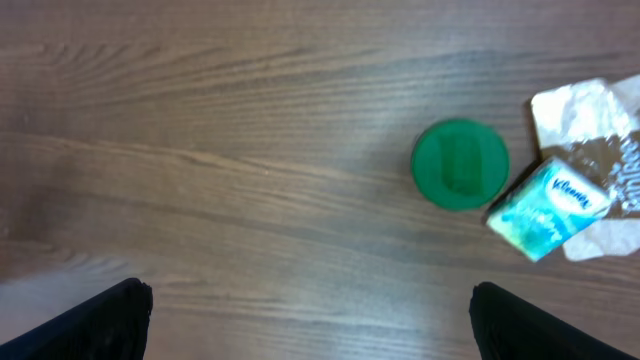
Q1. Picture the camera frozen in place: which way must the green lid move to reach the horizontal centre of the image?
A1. Left

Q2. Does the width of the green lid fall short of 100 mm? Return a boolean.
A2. True

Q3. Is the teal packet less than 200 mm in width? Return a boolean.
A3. True

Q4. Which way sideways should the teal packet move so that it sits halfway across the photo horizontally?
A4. Left

